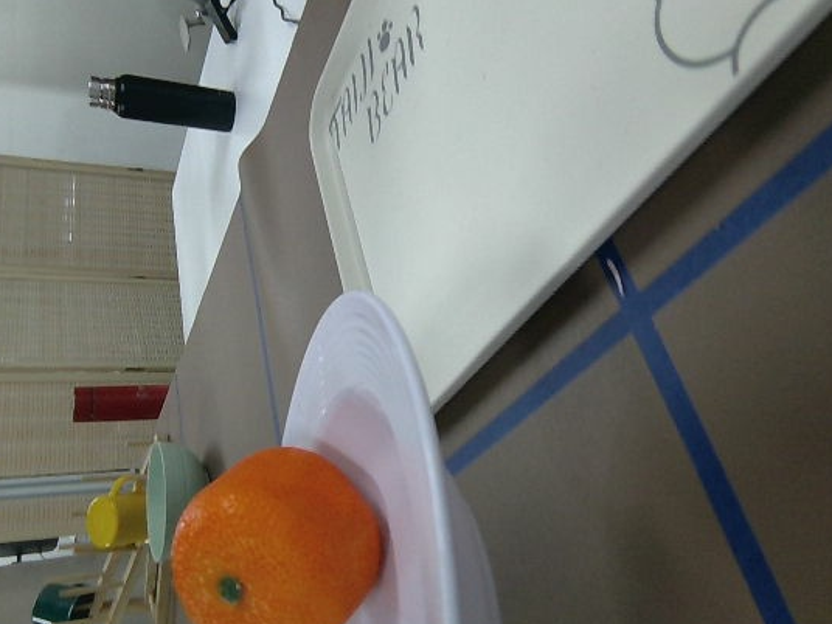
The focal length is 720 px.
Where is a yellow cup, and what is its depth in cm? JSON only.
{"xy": [118, 513], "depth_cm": 94.5}
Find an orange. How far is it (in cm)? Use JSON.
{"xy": [277, 547], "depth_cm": 19.9}
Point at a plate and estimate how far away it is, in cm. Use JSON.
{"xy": [359, 410], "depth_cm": 22.8}
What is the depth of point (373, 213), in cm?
45.5
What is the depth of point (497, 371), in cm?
33.3
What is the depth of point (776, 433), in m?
0.208
